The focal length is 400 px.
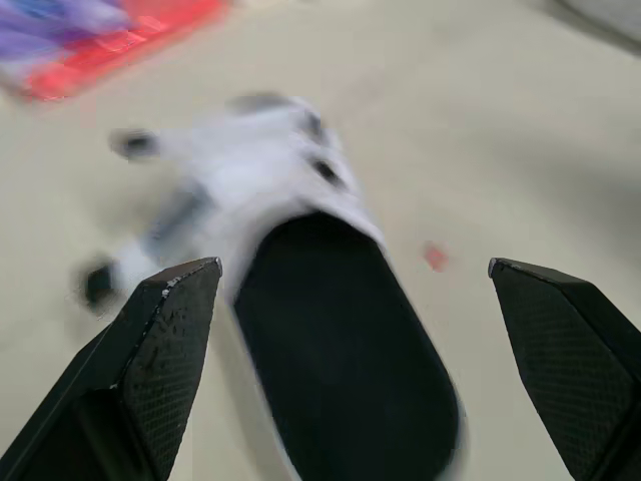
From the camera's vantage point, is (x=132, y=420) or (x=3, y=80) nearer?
(x=132, y=420)

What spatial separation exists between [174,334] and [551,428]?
0.247 ft

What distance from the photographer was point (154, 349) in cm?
6.5

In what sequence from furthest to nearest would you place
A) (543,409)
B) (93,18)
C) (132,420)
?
(93,18), (543,409), (132,420)

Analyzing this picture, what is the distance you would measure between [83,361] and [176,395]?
1.9cm

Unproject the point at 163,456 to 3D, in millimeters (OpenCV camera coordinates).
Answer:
(-28, 37, 68)

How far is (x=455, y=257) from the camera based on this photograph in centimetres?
21.7

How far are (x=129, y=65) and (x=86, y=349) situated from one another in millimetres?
414

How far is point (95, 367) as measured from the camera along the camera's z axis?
0.059 metres

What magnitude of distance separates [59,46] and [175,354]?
421mm

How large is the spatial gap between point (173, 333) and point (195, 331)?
1.4cm

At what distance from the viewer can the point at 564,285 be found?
0.246 feet

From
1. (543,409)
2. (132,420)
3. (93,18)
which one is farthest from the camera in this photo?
(93,18)

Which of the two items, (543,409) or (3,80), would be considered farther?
(3,80)

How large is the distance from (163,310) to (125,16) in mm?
426

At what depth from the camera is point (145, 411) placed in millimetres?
62

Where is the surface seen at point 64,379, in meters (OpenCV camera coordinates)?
(-0.039, 0.021, 0.058)

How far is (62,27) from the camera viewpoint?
0.359 meters

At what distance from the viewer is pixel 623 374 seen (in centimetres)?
5.9

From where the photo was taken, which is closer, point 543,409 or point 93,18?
point 543,409

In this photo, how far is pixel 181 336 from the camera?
76 millimetres

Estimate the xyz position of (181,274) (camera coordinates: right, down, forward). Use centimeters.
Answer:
(-2.9, 0.7, 8.2)

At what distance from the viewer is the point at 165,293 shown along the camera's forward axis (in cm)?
7.1
